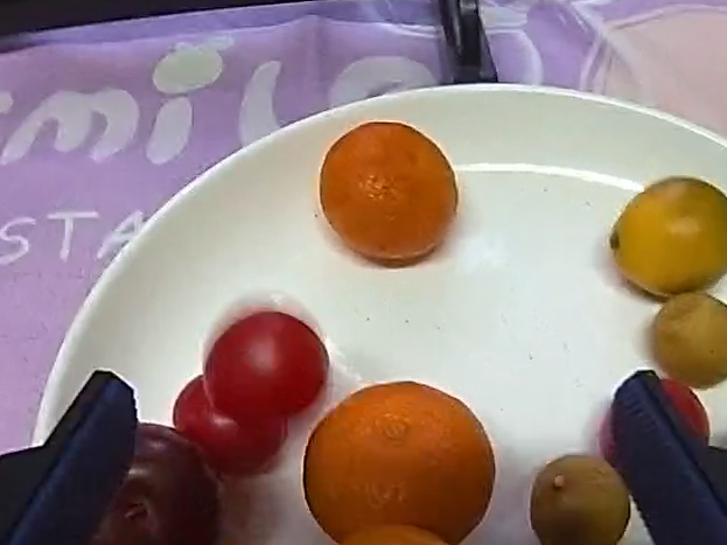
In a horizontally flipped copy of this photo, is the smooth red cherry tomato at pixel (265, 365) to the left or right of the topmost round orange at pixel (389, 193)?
Right.

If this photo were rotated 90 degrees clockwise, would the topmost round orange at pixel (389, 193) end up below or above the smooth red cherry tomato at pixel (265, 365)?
Below.

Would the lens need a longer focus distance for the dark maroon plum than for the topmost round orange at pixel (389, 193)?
No.

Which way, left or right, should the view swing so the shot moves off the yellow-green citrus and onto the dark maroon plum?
Left.

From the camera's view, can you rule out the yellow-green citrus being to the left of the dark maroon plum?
Yes.

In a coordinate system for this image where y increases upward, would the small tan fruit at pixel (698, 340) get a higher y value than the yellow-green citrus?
No.

